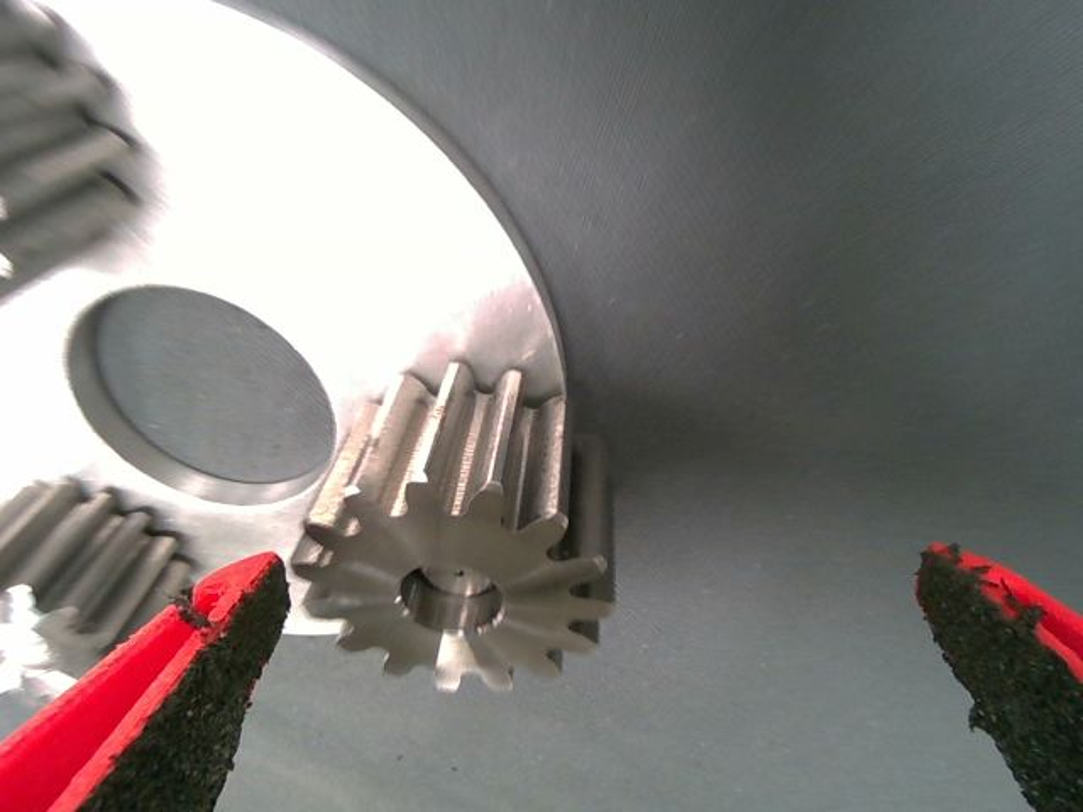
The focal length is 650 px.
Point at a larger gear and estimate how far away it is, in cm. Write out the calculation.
Position in the image: (445, 557)
Endpoints: (333, 468), (606, 591)
Apparent span = sqrt((606 - 333)**2 + (591 - 468)**2) = 299 px
True span ~ 4.7 cm
Depth = focal length * true span / apparent span = 650 * 4.7 / 299 = 10.2 cm
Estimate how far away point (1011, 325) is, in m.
0.11
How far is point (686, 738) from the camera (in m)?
0.19
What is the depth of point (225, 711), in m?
0.08
